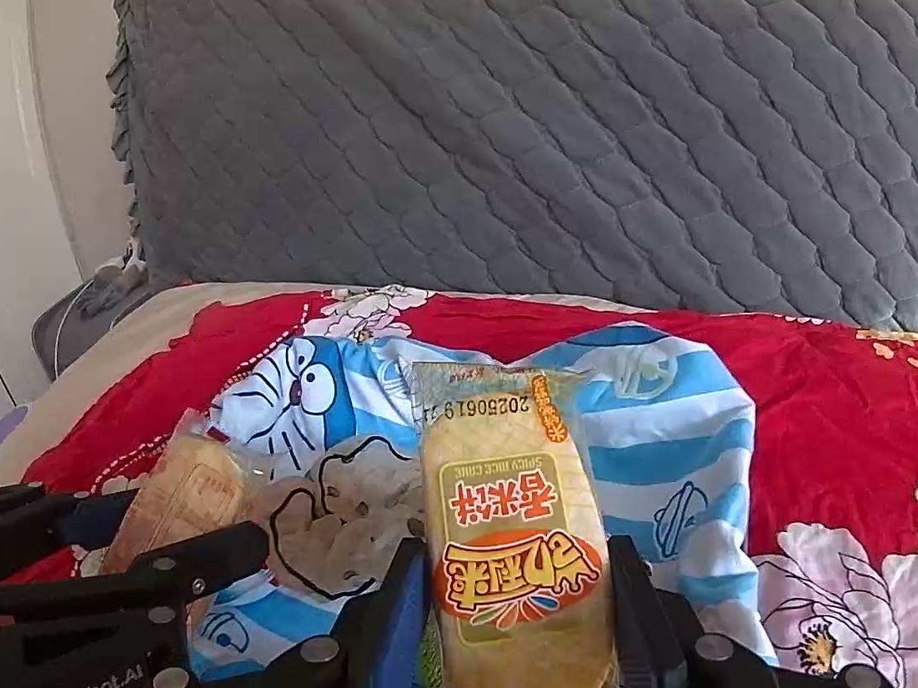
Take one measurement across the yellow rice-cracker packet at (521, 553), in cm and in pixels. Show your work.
Physical span ≈ 3.9 cm
Edge pixels: (428, 555), (606, 552)
Span in the image = sqrt((606 - 428)^2 + (555 - 552)^2) = 178 px
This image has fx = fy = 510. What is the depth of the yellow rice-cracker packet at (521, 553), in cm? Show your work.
Depth = focal length * physical span / span in the image = 510 * 3.9 / 178 = 11.2 cm
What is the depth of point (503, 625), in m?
0.100
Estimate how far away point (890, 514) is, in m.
0.219
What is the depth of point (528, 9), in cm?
36.8
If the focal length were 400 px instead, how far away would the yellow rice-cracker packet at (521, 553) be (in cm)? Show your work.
Depth = focal length * physical span / span in the image = 400 * 3.9 / 178 = 8.8 cm
